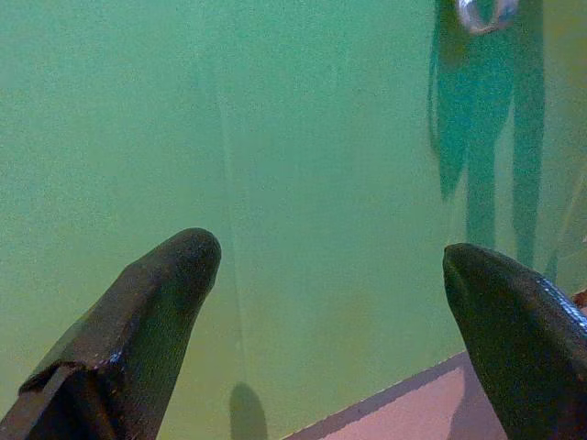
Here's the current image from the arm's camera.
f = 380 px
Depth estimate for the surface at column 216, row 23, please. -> ~141 millimetres
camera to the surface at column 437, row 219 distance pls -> ~228 millimetres
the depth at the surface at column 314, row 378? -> ~231 millimetres
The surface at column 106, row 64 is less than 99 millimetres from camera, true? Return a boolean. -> false
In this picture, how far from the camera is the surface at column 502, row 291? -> ~77 millimetres
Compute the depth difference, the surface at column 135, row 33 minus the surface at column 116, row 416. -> ~69 millimetres
